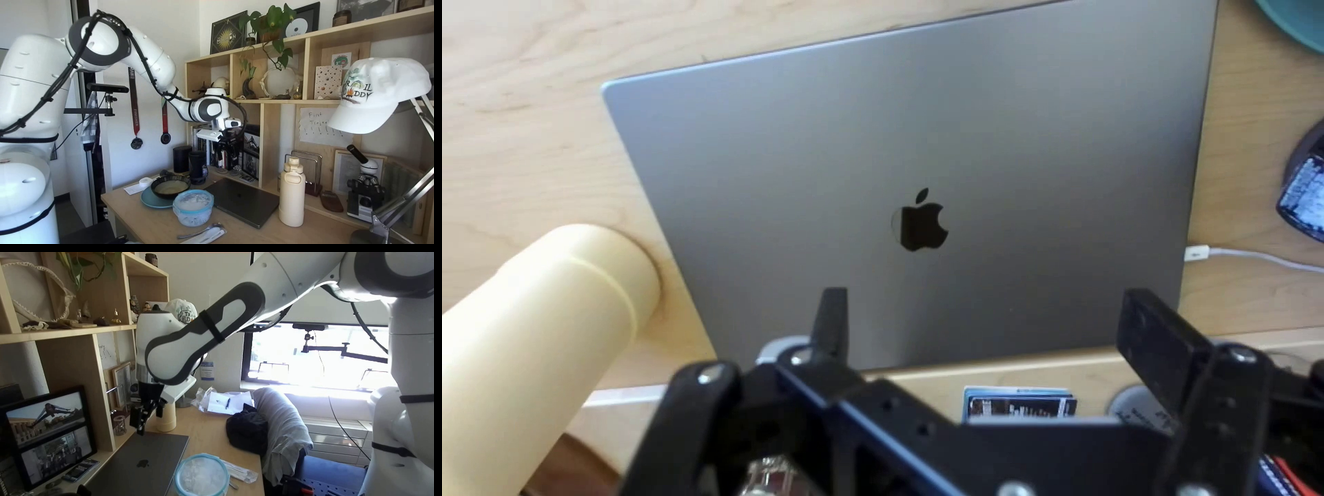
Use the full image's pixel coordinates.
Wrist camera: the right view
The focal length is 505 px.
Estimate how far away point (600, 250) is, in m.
0.338
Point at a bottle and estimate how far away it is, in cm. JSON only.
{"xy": [573, 323], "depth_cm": 29.2}
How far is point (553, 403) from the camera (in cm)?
26.6
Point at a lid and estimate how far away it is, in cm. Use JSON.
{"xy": [1027, 124], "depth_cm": 30.7}
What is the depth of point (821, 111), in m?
0.306
